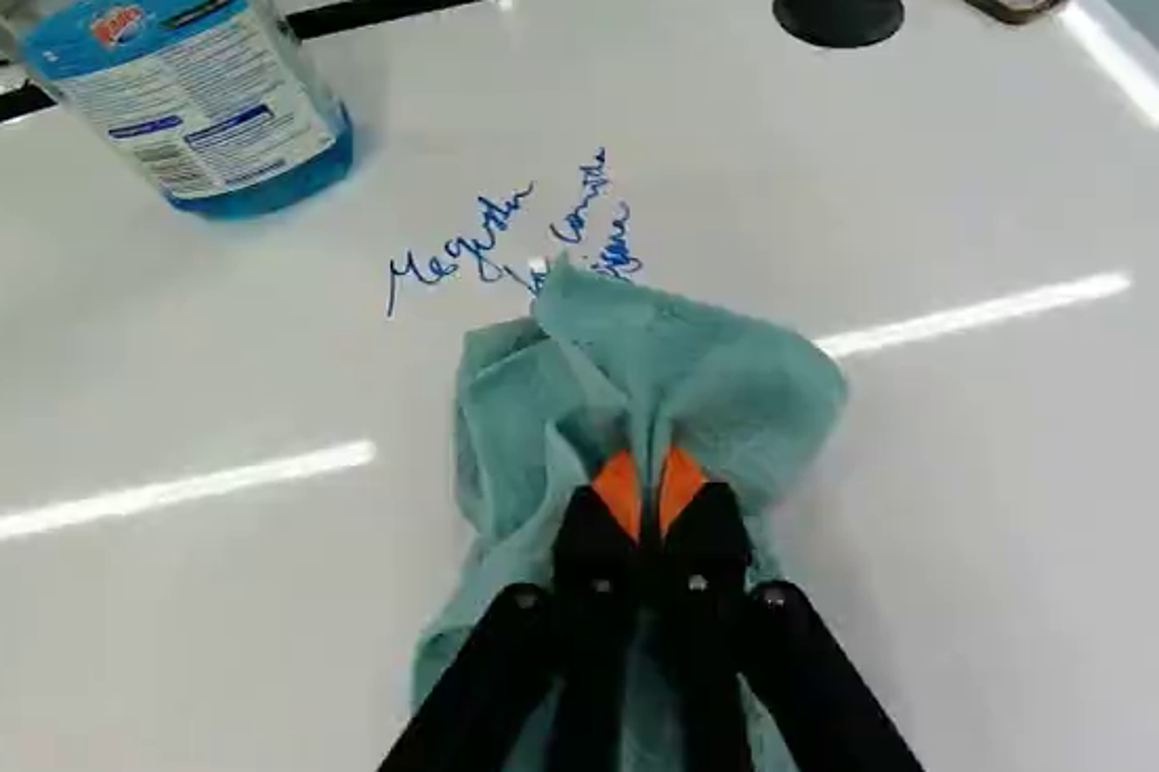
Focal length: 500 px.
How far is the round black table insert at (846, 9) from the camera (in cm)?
35.0
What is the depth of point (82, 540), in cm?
22.2
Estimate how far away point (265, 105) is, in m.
0.254
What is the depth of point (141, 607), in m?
0.209
